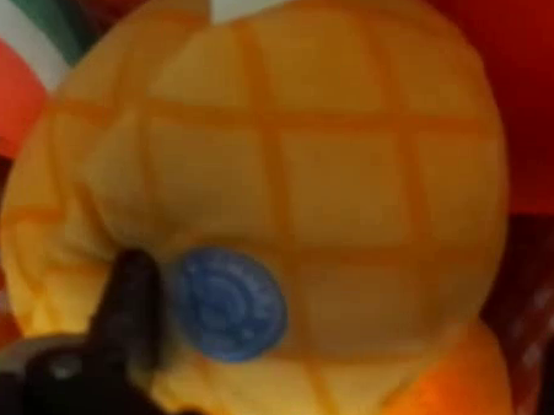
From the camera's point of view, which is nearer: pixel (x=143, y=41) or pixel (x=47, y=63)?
pixel (x=143, y=41)
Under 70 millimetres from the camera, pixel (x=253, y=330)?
no
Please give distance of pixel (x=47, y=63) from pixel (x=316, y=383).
84 millimetres
